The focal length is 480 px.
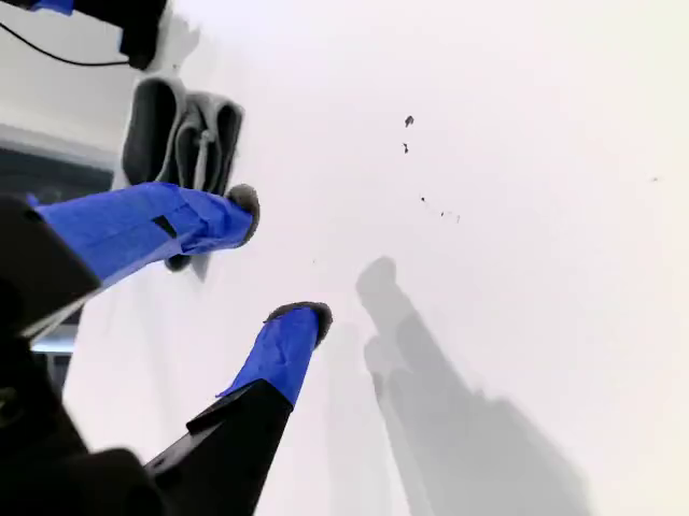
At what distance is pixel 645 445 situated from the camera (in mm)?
95

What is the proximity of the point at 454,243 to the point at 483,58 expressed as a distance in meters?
0.06

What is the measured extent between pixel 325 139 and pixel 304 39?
64 mm

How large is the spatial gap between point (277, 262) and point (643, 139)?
0.16 meters

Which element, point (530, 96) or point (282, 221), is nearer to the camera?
point (530, 96)

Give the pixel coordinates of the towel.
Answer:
(182, 133)

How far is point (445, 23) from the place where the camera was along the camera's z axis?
0.517ft

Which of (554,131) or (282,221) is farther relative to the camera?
(282,221)

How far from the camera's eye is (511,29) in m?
0.14

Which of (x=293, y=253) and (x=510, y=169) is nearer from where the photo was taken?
(x=510, y=169)

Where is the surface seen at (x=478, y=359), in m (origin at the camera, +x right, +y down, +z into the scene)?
(0.035, 0.027, 0.129)

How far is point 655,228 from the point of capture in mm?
99

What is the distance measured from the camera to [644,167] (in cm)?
10.2

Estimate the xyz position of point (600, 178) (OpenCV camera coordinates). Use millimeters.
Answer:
(56, -18, 109)

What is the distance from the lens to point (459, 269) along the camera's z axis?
0.14m

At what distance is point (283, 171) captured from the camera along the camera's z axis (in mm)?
230

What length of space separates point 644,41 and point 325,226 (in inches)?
4.76

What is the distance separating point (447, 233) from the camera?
5.63 inches
